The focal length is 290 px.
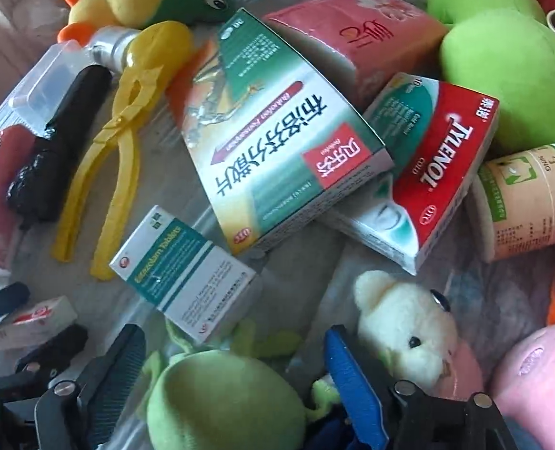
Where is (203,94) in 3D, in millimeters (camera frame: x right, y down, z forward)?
(-42, -80, 162)

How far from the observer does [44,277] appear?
0.491 ft

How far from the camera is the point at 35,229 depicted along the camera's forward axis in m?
0.16

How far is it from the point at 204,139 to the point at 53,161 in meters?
0.11

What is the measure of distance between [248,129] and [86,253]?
0.12 metres

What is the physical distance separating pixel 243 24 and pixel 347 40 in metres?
0.06

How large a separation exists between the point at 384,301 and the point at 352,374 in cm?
4.1

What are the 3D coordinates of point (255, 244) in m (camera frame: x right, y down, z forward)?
(-0.010, 0.009, 0.134)

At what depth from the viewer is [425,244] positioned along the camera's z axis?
0.335 feet

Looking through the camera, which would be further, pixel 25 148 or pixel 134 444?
pixel 25 148

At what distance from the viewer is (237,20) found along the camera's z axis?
157mm

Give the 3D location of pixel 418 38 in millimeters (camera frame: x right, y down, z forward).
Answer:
(103, -131, 158)

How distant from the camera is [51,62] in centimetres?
16.8

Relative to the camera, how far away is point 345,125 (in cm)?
11.2

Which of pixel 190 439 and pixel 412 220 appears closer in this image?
pixel 190 439

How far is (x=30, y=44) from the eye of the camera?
2.135ft

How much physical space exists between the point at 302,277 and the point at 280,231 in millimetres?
29

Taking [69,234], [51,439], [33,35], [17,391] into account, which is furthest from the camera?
[33,35]

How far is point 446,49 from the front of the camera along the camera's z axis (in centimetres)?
14.8

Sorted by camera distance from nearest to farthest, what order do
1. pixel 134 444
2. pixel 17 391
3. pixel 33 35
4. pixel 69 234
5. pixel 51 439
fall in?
pixel 51 439
pixel 17 391
pixel 134 444
pixel 69 234
pixel 33 35

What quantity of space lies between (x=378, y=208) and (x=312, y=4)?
0.16 m

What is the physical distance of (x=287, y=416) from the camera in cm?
9.5

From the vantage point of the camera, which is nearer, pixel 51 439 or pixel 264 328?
pixel 51 439
